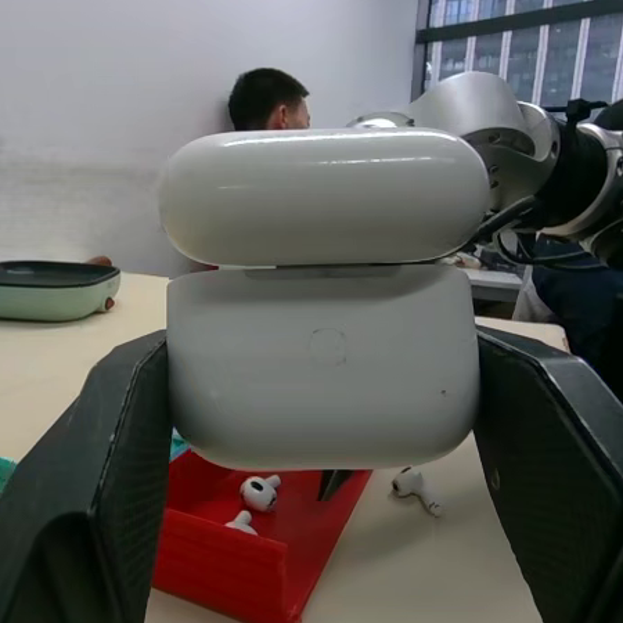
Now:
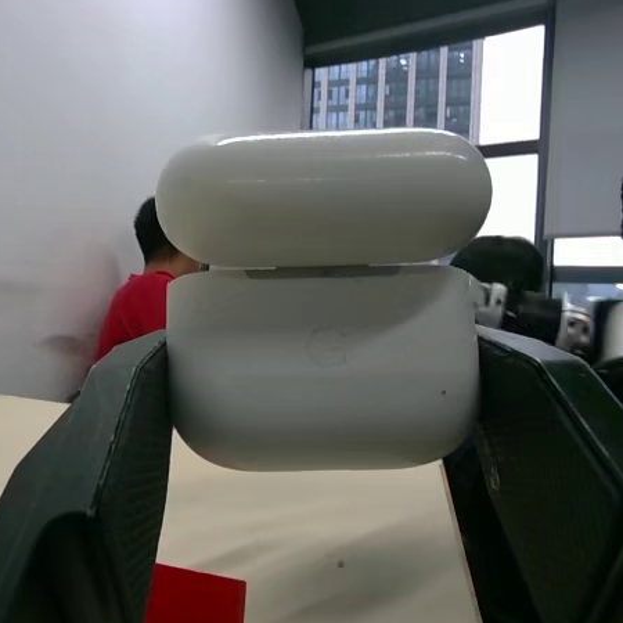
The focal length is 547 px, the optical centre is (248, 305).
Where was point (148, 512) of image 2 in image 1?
on the gripper
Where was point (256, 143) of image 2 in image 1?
moved
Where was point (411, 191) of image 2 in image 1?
moved
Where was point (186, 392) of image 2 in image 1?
on the gripper
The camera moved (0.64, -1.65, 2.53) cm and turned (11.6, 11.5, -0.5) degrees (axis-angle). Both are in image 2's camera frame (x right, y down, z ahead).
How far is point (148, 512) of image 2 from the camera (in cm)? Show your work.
In image 1: it moves with the camera, so can't triangulate
Depth ~ 7.5 cm
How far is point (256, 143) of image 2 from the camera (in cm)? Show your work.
In image 1: it moved, so can't triangulate
Depth ~ 8.1 cm
